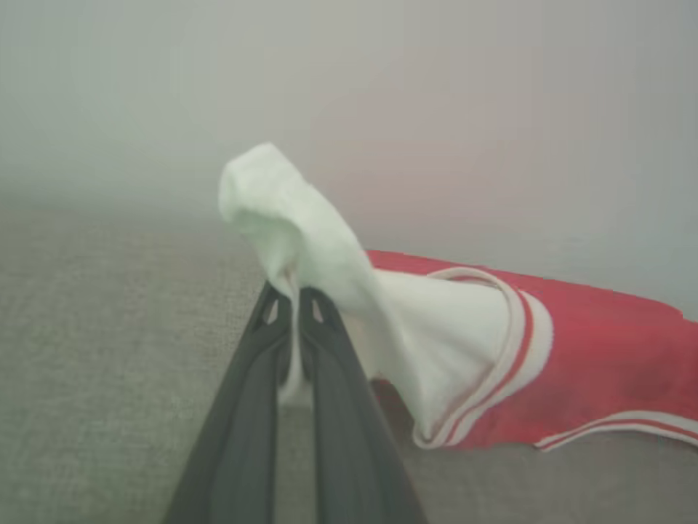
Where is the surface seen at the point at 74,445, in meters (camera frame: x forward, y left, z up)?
(0.121, 0.102, -0.069)

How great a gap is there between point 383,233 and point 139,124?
0.27 meters

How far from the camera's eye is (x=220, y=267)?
9.01 inches

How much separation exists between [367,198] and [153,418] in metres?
0.28

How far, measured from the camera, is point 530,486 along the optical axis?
0.599 feet

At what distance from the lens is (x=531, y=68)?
30.5 centimetres

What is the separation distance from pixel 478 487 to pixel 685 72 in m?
0.39

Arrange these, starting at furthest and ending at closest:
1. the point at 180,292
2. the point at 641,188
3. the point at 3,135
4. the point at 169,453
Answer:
the point at 641,188
the point at 3,135
the point at 180,292
the point at 169,453

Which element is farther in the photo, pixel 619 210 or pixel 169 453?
pixel 619 210

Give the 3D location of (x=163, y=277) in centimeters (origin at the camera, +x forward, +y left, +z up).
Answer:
(20.4, 11.2, -1.0)

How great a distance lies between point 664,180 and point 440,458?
40.4cm

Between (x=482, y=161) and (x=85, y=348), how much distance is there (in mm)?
352

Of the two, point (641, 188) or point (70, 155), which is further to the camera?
point (641, 188)

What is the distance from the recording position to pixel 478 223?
1.336ft

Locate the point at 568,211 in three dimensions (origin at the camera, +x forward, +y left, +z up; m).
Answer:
(0.410, -0.238, 0.055)

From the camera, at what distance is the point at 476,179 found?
370mm

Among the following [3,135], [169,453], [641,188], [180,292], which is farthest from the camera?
[641,188]

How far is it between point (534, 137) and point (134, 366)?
37.1 centimetres

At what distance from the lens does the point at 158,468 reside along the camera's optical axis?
127mm

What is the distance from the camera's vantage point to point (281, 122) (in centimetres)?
30.9

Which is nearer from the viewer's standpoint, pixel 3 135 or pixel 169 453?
pixel 169 453

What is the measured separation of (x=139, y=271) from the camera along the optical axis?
0.659ft

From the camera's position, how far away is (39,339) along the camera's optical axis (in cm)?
14.6
